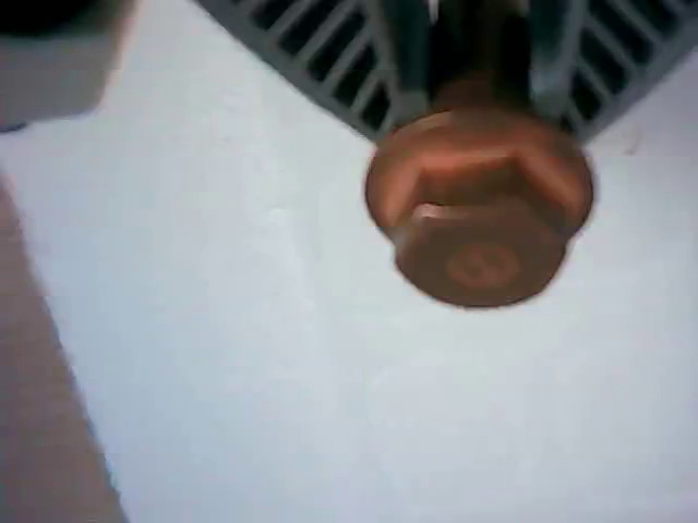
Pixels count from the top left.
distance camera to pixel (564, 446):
0.372 metres
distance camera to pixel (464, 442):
0.350 metres
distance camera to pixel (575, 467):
0.373 metres
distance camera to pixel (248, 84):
0.332 metres
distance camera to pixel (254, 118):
0.331 metres
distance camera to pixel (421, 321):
0.350 metres
